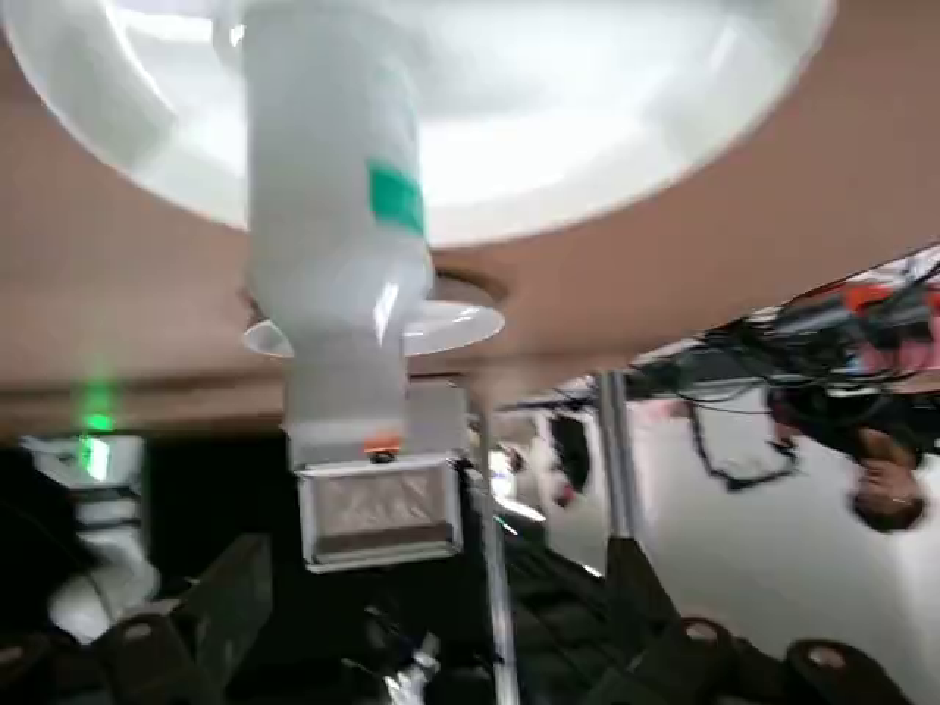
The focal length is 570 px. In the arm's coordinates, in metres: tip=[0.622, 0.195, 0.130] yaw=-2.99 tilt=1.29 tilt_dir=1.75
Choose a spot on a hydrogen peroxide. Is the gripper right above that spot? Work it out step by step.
Hydrogen peroxide: pixel (332, 237)
Where the gripper would land: (394, 108)
Gap right in the image ≈ -0.013 m
Gap up in the image ≈ 0.037 m (measured in the arm's xy plane; from this camera angle, the point appears below the landing spot)
Image right, in the arm's axes = (cos(yaw), sin(yaw)) = (cos(-2.99), sin(-2.99)) = (-0.989, -0.151)
Image up, in the arm's axes = (-sin(yaw), cos(yaw)) = (0.151, -0.989)
Move = gap right × image right + gap up × image up = -0.013 × (-0.989, -0.151) + 0.037 × (0.151, -0.989) = (0.018, -0.035) m
Goal = tip + move = (0.622, 0.195) + (0.018, -0.035) = (0.640, 0.160) m
Length of the move = √(0.018² + (-0.035)²) = 0.039 m
Lined up (within 0.02 m)? 0.039 ≥ 0.02, so no
